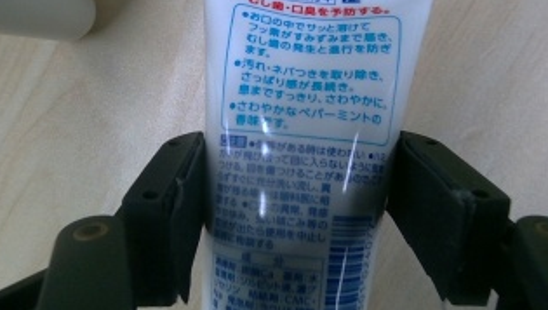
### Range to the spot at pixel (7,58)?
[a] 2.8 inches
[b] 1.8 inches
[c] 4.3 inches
[c]

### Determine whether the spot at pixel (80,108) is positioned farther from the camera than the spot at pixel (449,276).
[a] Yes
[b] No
[a]

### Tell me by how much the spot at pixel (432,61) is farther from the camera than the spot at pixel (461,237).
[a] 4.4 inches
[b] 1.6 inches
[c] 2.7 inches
[b]

